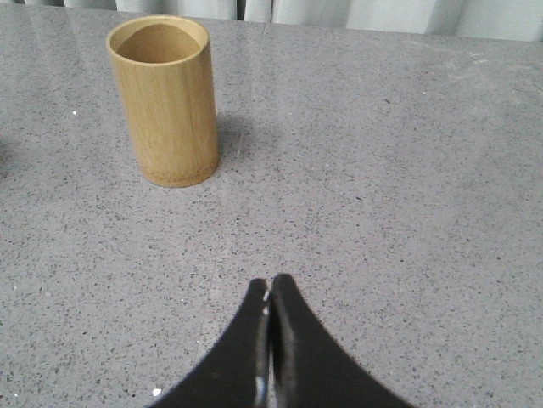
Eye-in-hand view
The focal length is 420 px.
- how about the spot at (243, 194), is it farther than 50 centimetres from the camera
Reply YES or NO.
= NO
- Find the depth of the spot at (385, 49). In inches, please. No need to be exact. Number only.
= 24
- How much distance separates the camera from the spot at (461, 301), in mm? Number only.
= 325
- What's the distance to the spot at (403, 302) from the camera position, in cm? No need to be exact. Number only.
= 32
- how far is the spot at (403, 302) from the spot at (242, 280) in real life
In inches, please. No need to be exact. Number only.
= 5
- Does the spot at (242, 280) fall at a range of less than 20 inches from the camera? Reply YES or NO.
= YES
